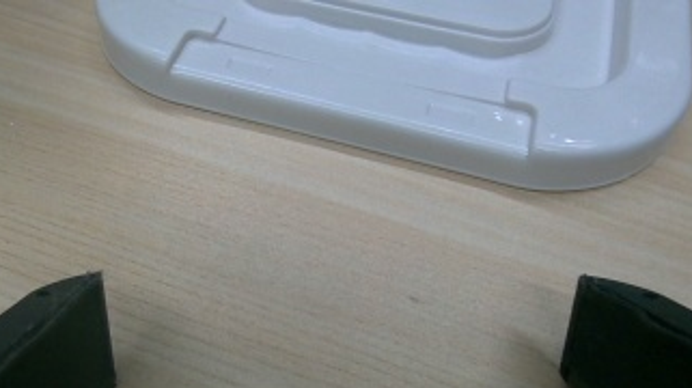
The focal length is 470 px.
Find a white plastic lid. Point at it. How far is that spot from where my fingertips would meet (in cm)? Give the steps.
Where the fingertips would meet: pixel (331, 285), depth ≈ 11.2 cm
White plastic lid: pixel (522, 91), depth ≈ 11.7 cm
Ahead = object depth - fingertip depth = 11.7 - 11.2 = 0.5 cm
Right of the fingertips ≈ 4.8 cm
Down from the fingertips ≈ -4.8 cm
Total distance = √(ahead² + right² + down²) = √(0.5² + 4.8² + (-4.8)²) = 6.8 cm
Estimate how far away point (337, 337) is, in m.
0.100
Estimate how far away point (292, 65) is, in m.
0.123
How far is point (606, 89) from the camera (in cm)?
11.7
